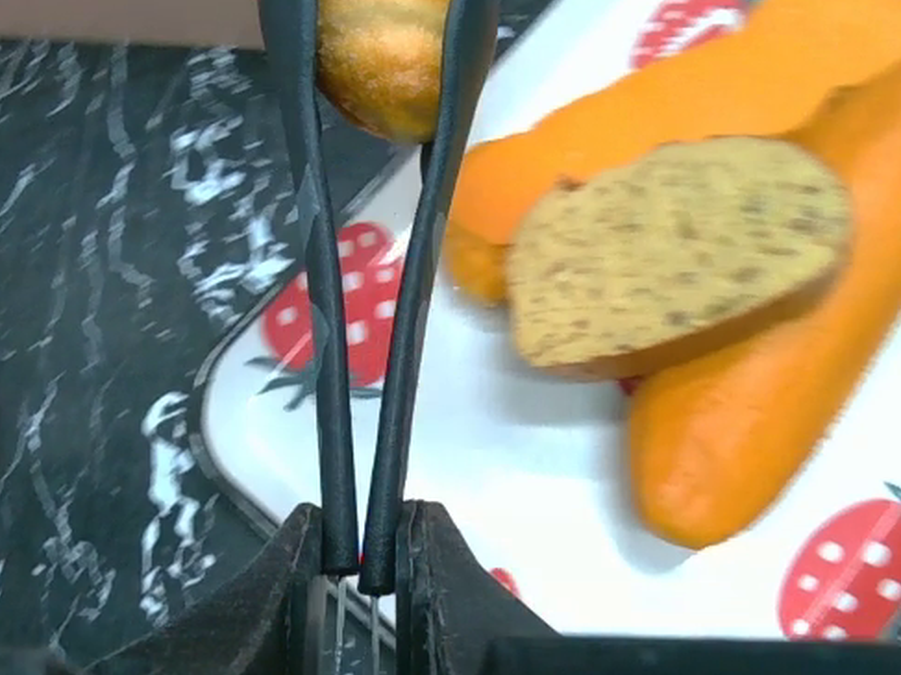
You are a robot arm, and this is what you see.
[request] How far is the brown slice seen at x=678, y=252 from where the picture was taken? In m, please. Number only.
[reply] 0.265
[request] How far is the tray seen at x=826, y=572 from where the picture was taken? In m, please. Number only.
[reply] 0.293
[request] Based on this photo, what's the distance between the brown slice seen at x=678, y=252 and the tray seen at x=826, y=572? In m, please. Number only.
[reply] 0.131
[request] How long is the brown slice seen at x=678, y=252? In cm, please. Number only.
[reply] 11.2
